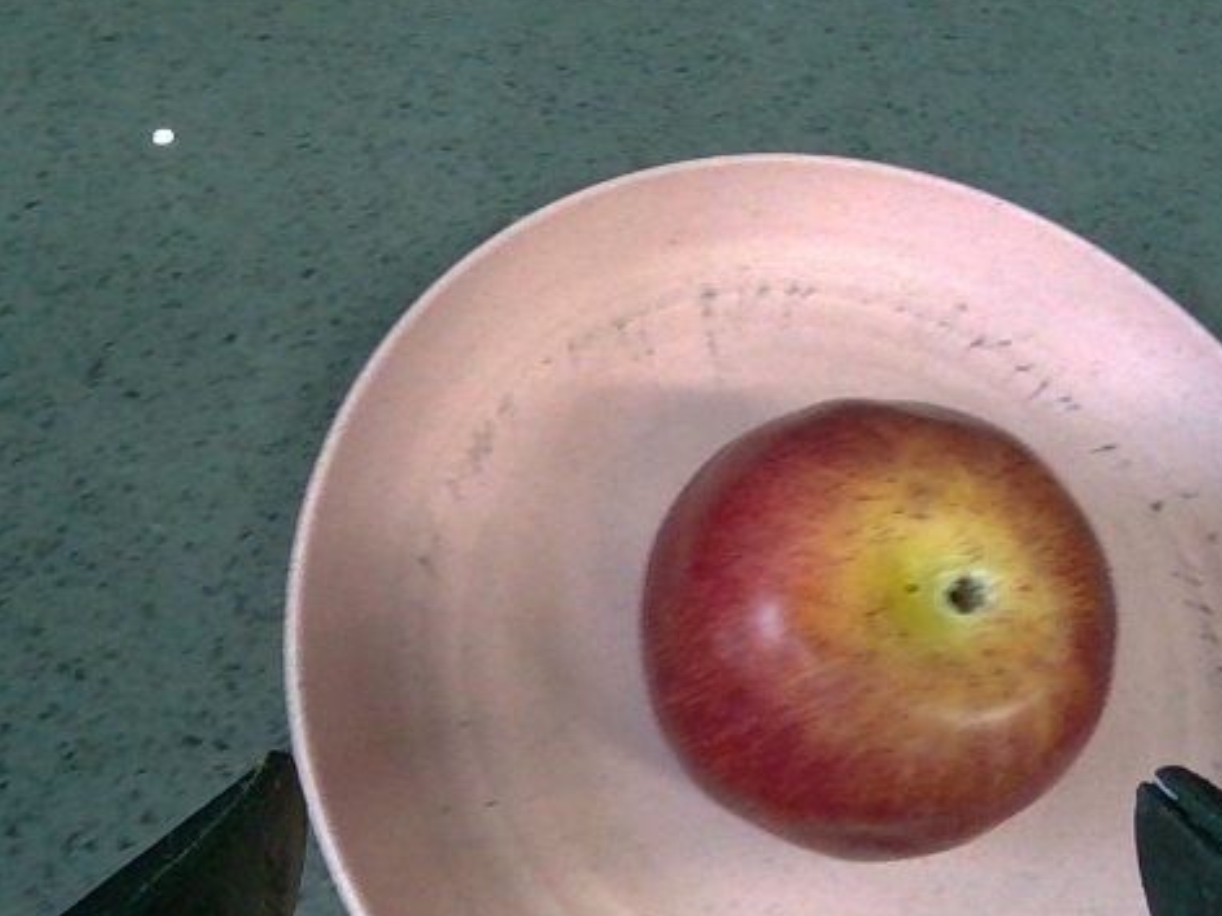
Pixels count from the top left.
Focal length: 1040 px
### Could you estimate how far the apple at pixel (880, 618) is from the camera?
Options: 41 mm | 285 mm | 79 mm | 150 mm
150 mm

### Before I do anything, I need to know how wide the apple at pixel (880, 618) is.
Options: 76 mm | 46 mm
76 mm

